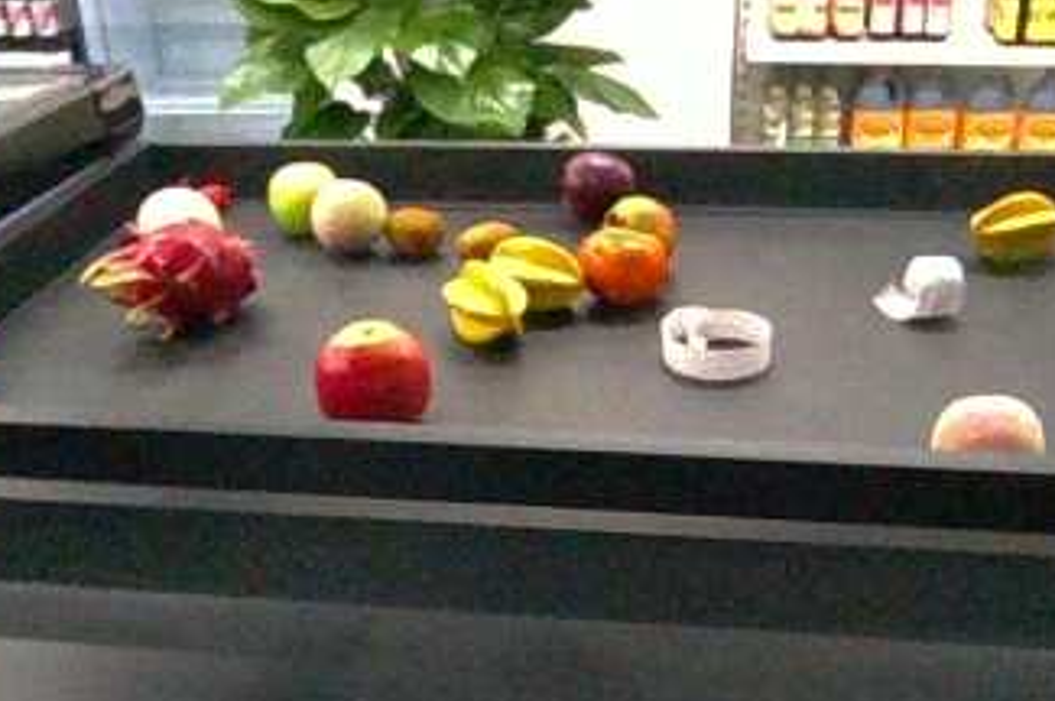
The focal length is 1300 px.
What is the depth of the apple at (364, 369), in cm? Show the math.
Physical size ~ 9.1 cm
Endpoints: (316, 369), (430, 369)
Size in pixels = 430 - 316 = 114 px
Depth = focal length * physical size / size in pixels = 1300 * 9.1 / 114 = 103.8 cm
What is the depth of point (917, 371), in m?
1.12
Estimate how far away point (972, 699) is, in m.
0.75
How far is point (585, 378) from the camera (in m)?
1.12
